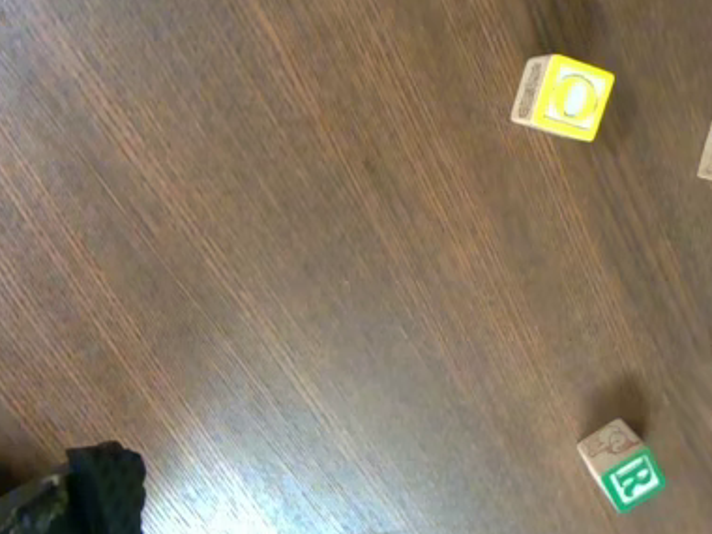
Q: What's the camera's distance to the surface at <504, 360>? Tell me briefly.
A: The camera depth at the surface at <504, 360> is 31.4 cm.
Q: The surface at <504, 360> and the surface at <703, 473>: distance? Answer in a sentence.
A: Taking depth into account, the surface at <504, 360> and the surface at <703, 473> are 15.5 cm apart.
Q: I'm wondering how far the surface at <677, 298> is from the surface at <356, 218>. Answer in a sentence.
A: The surface at <677, 298> lies at a distance from the surface at <356, 218> of about 18.0 cm.
